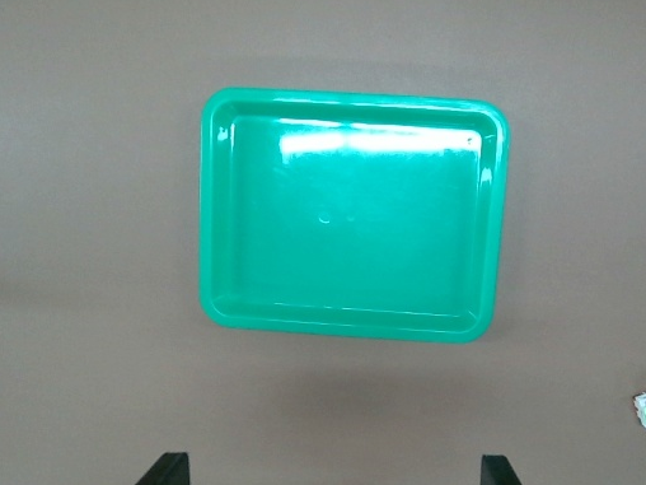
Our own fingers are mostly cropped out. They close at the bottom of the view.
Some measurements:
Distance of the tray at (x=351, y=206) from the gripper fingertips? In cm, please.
roughly 42.6 cm
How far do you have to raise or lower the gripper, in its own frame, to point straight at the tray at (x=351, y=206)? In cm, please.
10.9 cm up
